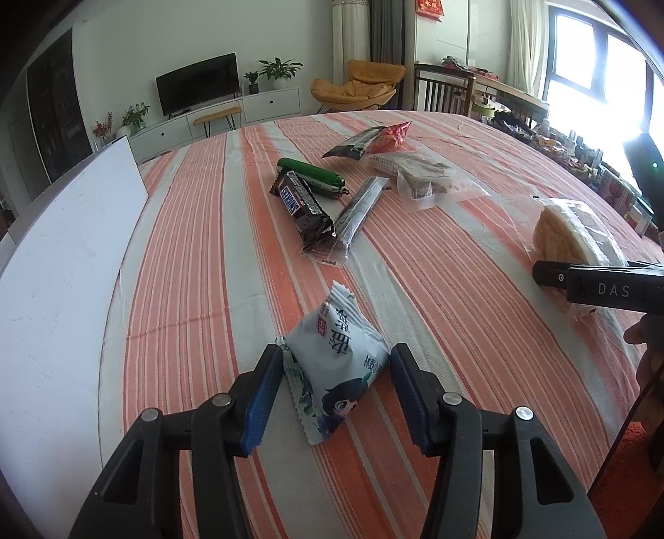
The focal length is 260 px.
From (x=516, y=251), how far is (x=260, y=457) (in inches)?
9.19

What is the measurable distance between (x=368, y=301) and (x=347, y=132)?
353 millimetres

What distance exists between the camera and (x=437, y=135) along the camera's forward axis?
1.274ft

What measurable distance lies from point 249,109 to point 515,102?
3012mm

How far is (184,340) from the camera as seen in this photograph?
0.13 m

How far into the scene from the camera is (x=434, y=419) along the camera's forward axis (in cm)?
6.6

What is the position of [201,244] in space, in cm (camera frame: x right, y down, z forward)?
(-11.1, -3.4, 19.1)

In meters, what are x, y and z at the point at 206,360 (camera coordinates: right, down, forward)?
(-0.072, 0.042, 0.125)

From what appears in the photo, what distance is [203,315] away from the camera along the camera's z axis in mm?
144

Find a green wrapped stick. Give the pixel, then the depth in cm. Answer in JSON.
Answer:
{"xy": [311, 178], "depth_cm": 22.3}

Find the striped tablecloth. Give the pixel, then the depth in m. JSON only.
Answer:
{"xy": [198, 265], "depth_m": 0.175}

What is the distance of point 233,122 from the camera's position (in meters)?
2.04

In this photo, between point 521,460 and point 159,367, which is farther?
point 159,367

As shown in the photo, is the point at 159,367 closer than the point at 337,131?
Yes

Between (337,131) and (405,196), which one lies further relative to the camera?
(337,131)

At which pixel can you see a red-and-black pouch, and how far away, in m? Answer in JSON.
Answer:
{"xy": [369, 141], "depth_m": 0.291}

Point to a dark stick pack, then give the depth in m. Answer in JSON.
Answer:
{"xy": [359, 212], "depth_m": 0.186}

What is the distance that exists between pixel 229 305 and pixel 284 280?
0.04m

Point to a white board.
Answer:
(62, 265)

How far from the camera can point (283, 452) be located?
9.5cm

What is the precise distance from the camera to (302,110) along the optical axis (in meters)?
2.25

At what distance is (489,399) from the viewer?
0.10m
